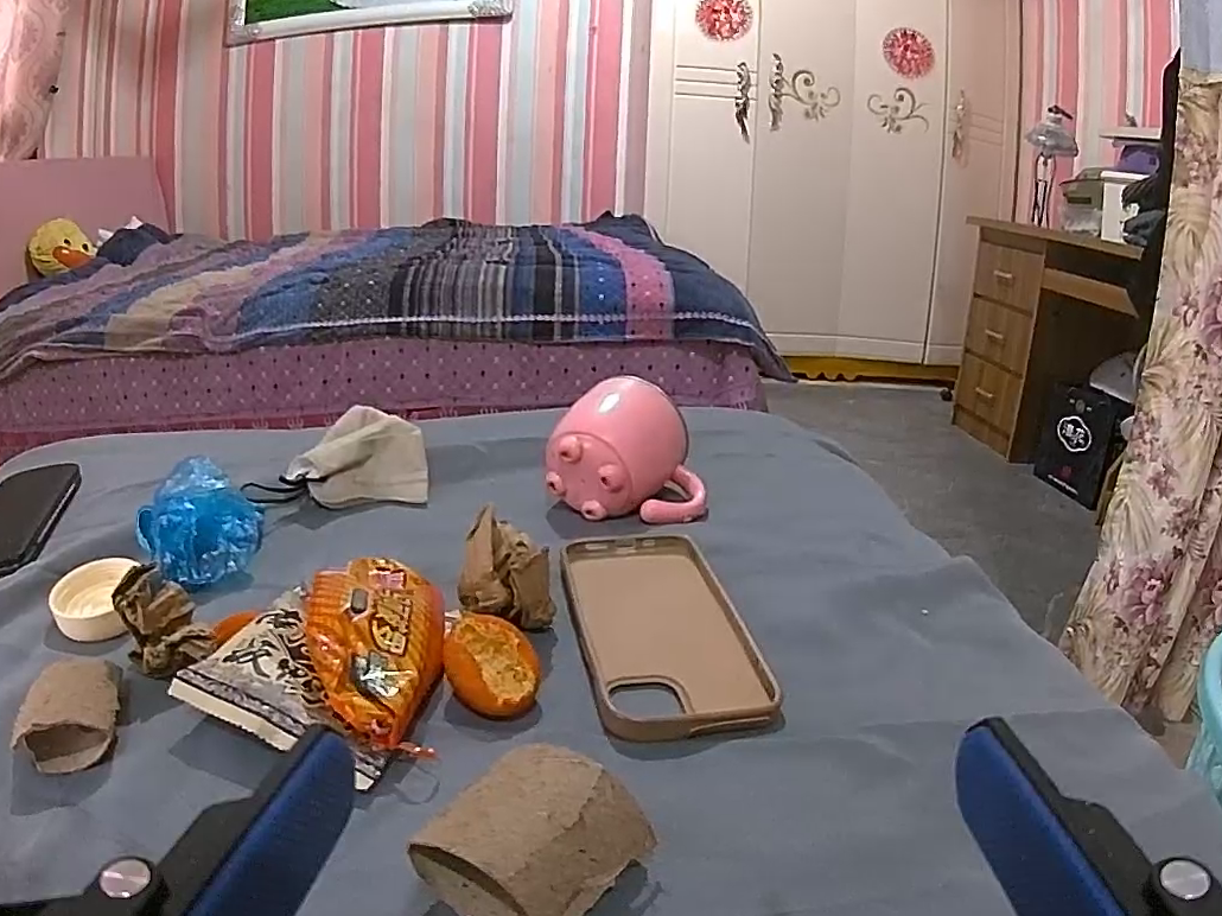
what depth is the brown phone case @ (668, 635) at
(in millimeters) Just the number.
335
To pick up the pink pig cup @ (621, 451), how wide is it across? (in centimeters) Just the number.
8.9
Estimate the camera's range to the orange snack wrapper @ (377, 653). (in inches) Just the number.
10.6
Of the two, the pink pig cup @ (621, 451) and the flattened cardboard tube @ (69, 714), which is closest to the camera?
flattened cardboard tube
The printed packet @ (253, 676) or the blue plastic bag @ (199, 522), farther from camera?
blue plastic bag
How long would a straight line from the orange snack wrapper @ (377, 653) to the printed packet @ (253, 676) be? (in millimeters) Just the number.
53
